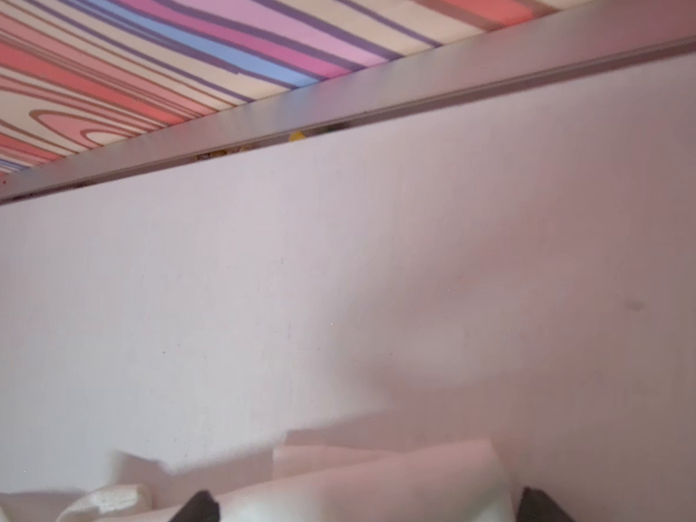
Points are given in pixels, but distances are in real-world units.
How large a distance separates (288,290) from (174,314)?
0.066 meters

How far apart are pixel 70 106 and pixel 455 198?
0.803 feet

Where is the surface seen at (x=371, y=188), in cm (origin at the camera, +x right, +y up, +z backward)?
(0.8, 2.3, -14.1)

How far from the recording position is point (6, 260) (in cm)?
28.9

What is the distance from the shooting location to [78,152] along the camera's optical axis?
305 millimetres

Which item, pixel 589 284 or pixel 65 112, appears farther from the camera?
pixel 65 112

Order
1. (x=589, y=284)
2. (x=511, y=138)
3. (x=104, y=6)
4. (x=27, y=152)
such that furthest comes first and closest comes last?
(x=27, y=152) → (x=104, y=6) → (x=511, y=138) → (x=589, y=284)

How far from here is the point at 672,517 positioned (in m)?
0.079

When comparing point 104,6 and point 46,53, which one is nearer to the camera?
point 104,6

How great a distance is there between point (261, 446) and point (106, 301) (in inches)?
4.98

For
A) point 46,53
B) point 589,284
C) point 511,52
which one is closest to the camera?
point 589,284

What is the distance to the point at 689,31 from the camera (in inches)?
4.18

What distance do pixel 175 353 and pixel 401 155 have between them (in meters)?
0.123

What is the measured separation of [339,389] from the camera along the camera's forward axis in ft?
0.423

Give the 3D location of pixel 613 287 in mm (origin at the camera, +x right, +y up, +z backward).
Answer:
(66, -6, -96)

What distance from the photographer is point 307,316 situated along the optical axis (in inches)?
5.61

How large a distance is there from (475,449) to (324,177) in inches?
4.03

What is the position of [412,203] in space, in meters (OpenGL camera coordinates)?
(0.021, 0.017, -0.131)

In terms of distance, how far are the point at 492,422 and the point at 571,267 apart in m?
0.044

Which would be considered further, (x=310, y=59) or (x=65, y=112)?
(x=65, y=112)

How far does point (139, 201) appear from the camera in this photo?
21.7cm

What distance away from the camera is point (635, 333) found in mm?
91

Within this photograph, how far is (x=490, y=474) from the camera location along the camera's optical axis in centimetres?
9.1
